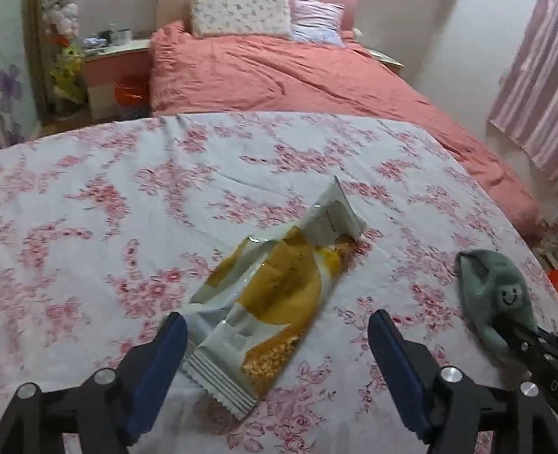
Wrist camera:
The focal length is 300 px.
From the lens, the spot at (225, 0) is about 1.419 meters away.
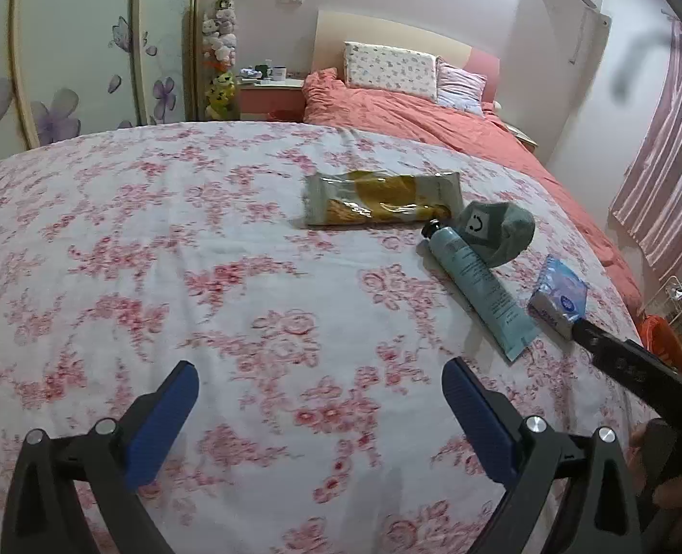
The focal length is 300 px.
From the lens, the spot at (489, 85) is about 1.785 meters away.
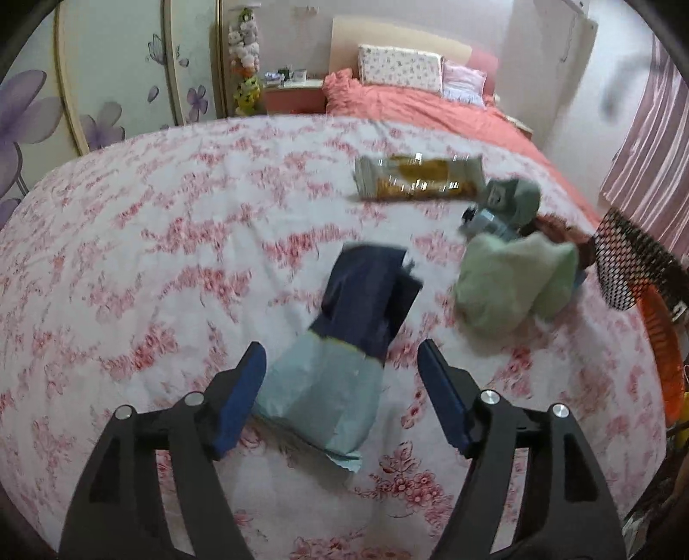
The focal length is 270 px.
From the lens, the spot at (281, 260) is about 0.172 meters away.
